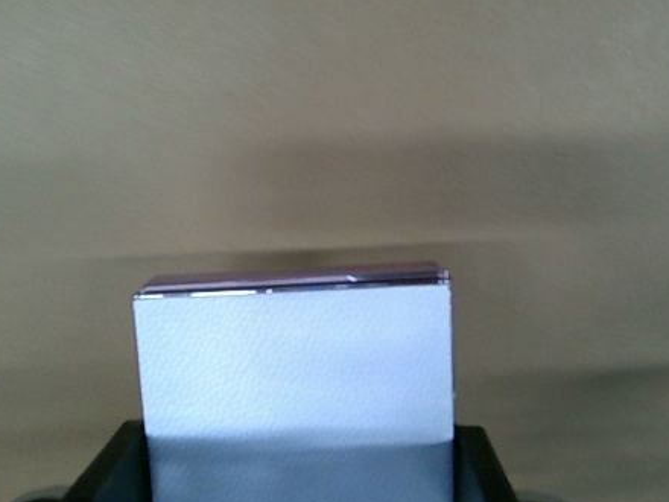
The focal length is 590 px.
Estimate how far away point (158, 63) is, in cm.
18.9
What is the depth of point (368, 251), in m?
0.20
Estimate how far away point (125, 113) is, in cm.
19.1
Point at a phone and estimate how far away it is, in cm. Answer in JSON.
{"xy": [300, 388], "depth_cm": 13.4}
